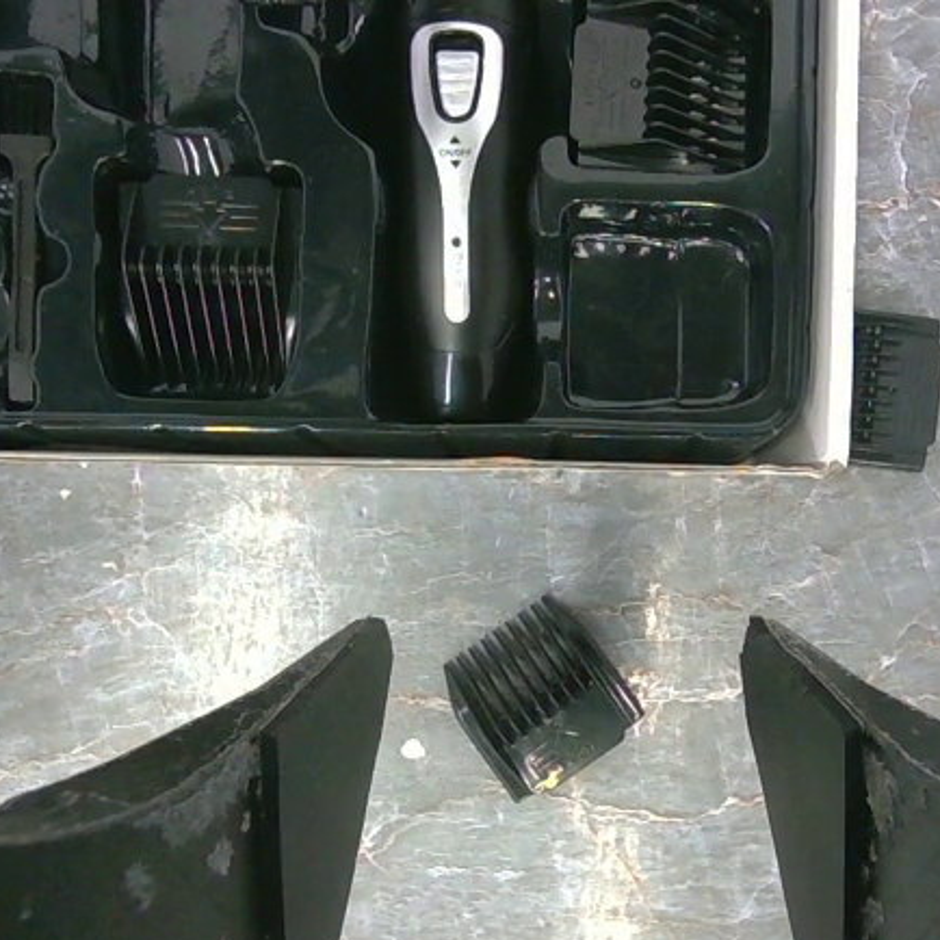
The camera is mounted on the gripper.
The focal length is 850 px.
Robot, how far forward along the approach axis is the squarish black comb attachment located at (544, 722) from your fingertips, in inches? I'd say 1.6 inches.
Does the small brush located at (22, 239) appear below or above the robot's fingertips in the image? The small brush located at (22, 239) appears above the robot's fingertips in the image.
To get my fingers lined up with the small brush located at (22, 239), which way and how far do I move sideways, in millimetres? About 138 millimetres left, I think.
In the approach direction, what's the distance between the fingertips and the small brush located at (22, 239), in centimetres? Roughly 11.3 centimetres.
